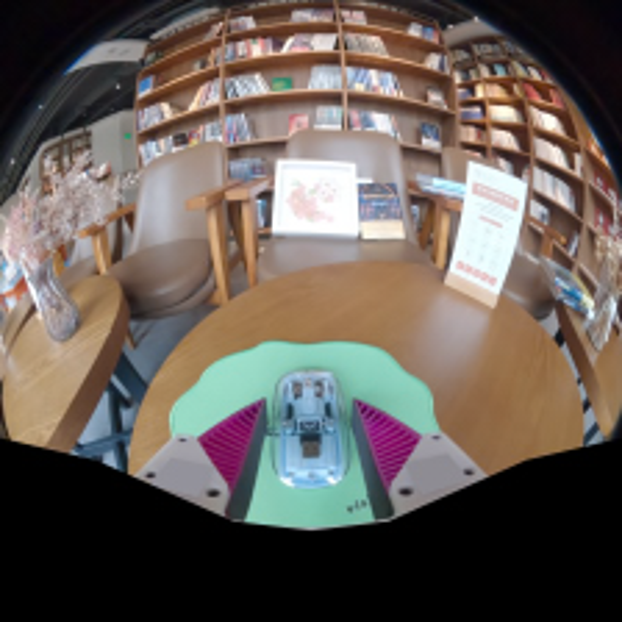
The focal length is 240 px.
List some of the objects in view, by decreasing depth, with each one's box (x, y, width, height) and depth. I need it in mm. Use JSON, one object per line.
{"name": "book", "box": [289, 114, 19, 22], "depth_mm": 1487}
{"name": "book", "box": [419, 122, 23, 25], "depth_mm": 1352}
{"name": "book", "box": [314, 106, 28, 25], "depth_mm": 1295}
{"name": "white framed picture", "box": [272, 158, 86, 81], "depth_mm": 795}
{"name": "book", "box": [358, 183, 47, 56], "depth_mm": 783}
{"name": "brown leather chair", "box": [258, 131, 172, 149], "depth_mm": 777}
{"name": "brown leather chair", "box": [108, 142, 117, 177], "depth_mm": 674}
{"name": "white sign", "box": [450, 161, 78, 136], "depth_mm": 311}
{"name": "green mat", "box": [169, 342, 270, 186], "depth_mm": 242}

